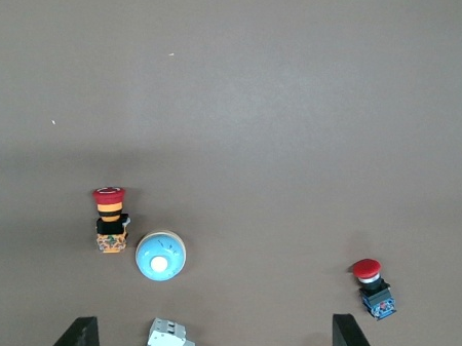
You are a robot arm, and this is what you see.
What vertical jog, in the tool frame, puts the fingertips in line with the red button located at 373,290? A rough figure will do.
0.14m down
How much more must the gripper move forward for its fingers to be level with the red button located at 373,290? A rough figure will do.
roughly 0.37m
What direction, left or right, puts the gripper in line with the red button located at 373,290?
right
